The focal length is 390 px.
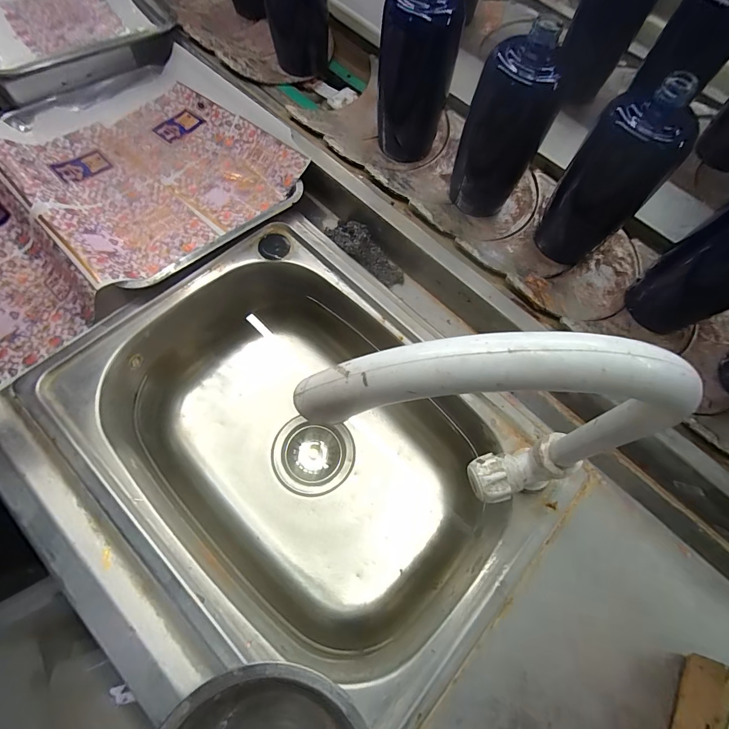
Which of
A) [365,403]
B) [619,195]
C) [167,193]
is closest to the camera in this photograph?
[365,403]

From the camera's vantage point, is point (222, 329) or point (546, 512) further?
point (222, 329)

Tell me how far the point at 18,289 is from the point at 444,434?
51.2 cm

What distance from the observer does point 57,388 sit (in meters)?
0.390

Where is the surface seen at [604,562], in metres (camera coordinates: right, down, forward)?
(0.234, 0.192, 0.373)

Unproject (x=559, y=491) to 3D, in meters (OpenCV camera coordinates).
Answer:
(0.198, 0.128, 0.389)

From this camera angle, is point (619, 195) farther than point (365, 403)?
Yes

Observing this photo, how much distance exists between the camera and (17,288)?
1.410ft

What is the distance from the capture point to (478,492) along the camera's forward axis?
0.341 meters

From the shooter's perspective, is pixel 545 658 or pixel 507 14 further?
pixel 507 14

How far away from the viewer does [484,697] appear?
1.075 ft

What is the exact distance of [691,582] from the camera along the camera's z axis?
37.1 centimetres

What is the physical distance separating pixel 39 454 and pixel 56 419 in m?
0.034

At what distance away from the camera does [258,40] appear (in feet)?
1.898

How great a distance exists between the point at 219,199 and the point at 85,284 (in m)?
0.188

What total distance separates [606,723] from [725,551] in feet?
0.771

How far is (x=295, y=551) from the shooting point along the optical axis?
46.9cm

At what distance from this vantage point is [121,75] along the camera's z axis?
563 mm

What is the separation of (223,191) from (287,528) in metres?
0.436

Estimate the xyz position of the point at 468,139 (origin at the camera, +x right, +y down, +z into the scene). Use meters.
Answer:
(0.123, -0.264, 0.444)

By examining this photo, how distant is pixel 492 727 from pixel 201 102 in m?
0.779

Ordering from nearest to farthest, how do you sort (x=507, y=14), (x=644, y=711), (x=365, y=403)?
1. (x=365, y=403)
2. (x=644, y=711)
3. (x=507, y=14)

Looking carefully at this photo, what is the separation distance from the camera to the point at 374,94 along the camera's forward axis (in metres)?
0.536
